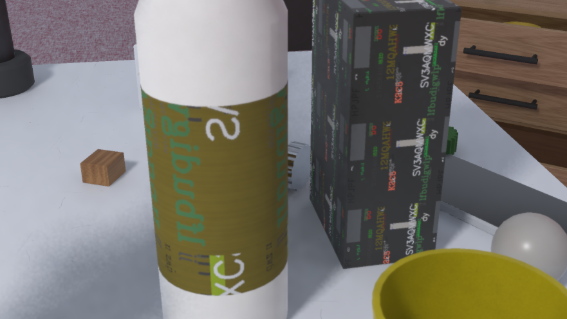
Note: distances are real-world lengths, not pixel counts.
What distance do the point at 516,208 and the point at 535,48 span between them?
839 mm

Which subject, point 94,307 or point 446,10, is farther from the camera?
point 94,307

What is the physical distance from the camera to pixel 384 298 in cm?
28.7

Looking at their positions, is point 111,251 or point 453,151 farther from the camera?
point 453,151

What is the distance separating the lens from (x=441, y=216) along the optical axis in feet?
1.755

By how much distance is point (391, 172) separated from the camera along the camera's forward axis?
17.60 inches

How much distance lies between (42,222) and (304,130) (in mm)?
262

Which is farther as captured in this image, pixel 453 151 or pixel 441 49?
pixel 453 151

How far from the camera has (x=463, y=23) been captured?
1.332 meters

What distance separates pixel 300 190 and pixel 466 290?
27.3cm

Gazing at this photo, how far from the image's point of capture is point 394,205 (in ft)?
1.504

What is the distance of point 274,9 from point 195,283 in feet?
0.499

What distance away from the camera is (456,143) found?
0.632 m

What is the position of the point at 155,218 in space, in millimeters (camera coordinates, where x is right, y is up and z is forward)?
(-70, -32, 387)

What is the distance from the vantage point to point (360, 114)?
1.394 feet

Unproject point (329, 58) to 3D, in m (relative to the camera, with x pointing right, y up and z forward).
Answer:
(0.030, 0.066, 0.457)

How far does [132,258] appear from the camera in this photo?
1.592 ft
